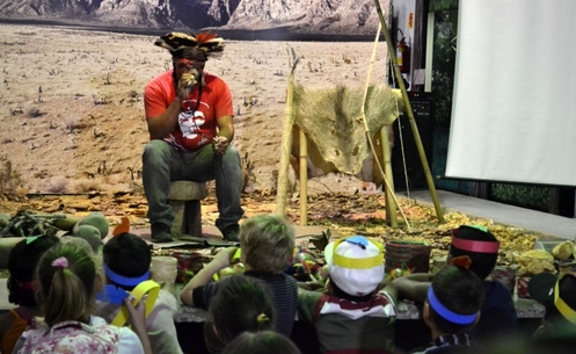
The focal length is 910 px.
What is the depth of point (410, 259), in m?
3.869
